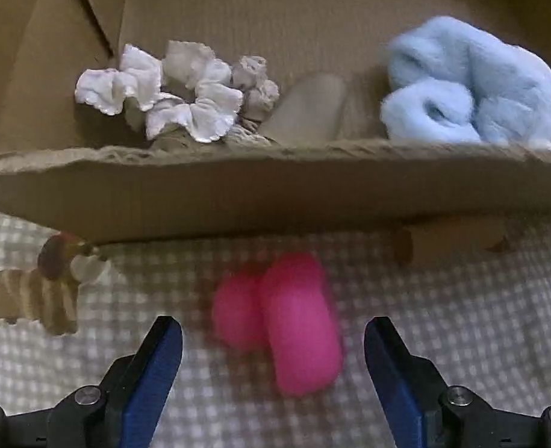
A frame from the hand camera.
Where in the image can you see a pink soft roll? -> (x=285, y=323)
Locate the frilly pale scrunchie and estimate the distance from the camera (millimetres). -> (x=171, y=99), 137 millimeters
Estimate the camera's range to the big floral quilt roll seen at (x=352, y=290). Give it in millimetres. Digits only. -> Not found.
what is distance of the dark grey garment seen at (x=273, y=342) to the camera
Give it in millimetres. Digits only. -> Not in this picture.
